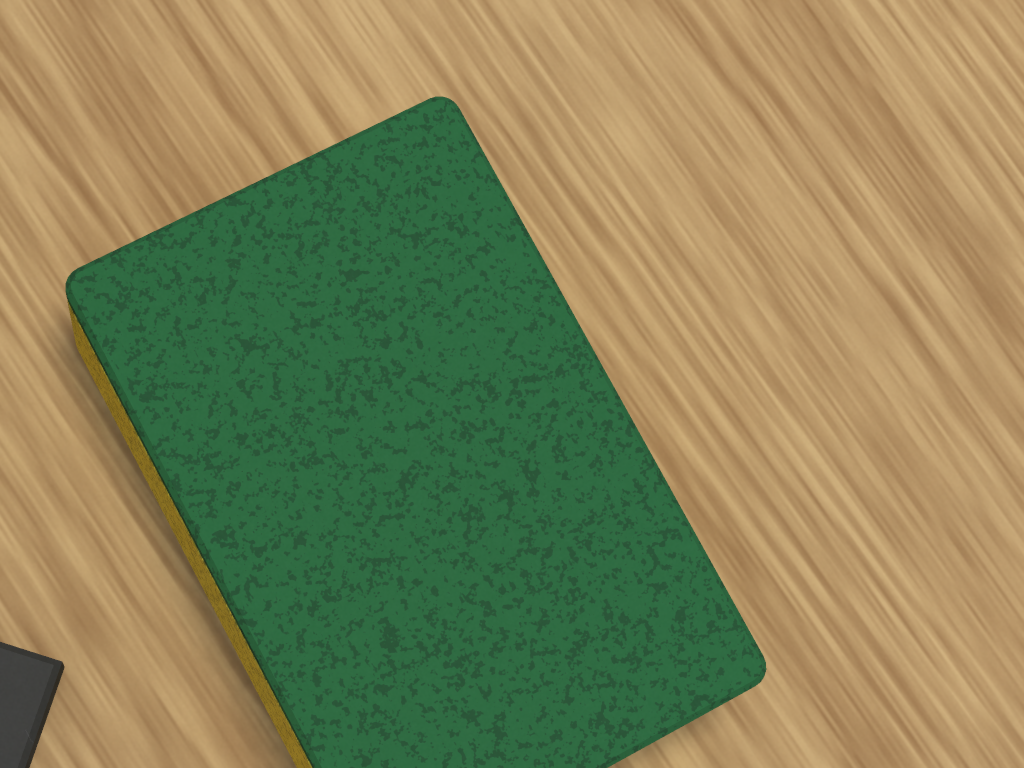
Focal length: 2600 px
Query: Taking depth into account, what's the distance between the point at (26,428) and the point at (332,3)? Measure in inches.
Result: 4 in.
Query: Using depth, how far is the point at (20,694) from the point at (429,554)? Measure in inches.
Result: 3 in.
Query: Straight-line distance, the point at (502,762) to the sponge at (407,467)? Measure in inches.
Result: 2 in.
Query: How far does the camera sit from the point at (20,694)? Measure in inches.
Result: 18 in.
Query: What is the depth value of the point at (332,3)? Measure in inches.
Result: 19 in.
Query: I want to know how far the sponge at (407,467) is from the camera. Measure in inches.
Result: 17 in.
